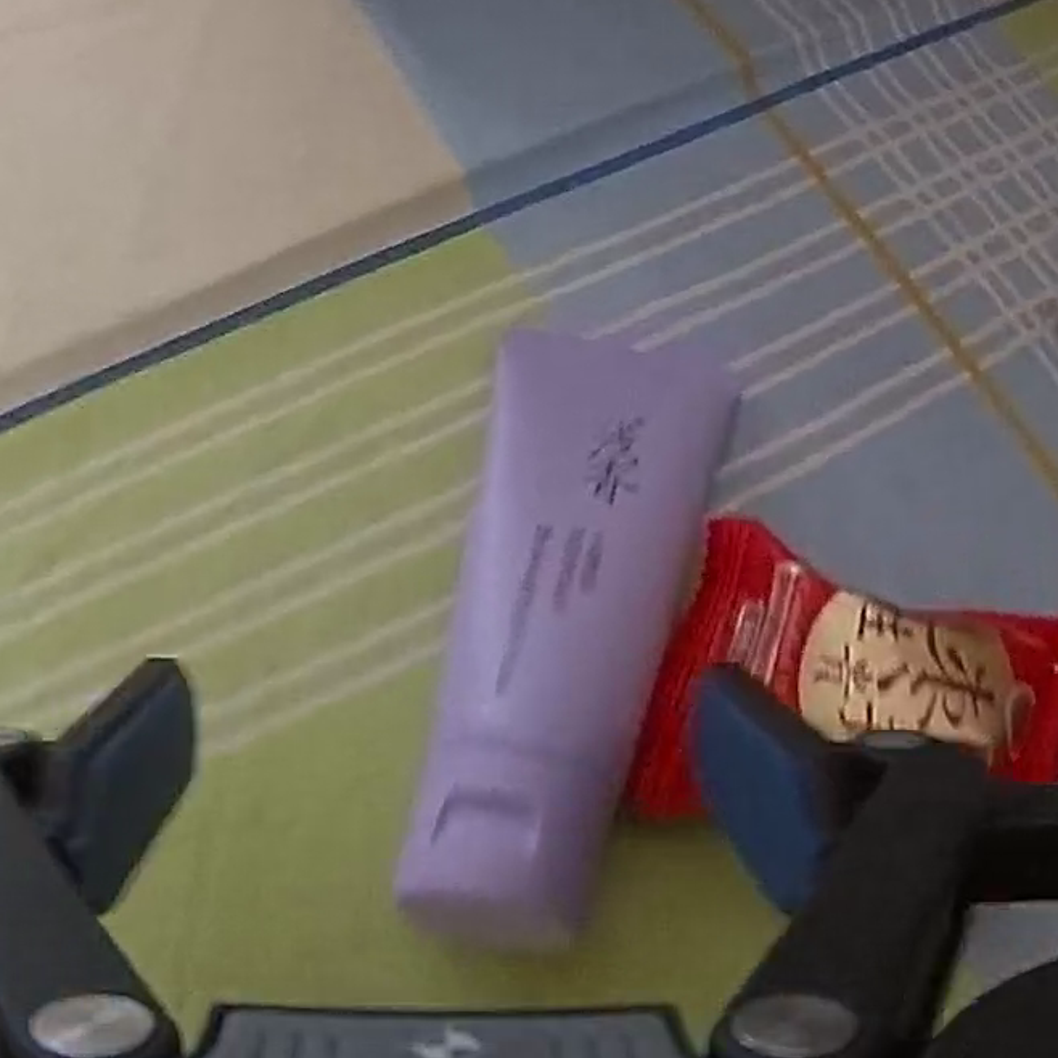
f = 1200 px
Taking the purple tube as the fixed target, in which direction, right or left, must the red snack packet travel within the frame?
left
Is the red snack packet down or up from the purple tube as it appears in the image?
down
Quick check: is the purple tube too wide for fingers that open to 1 cm?
yes
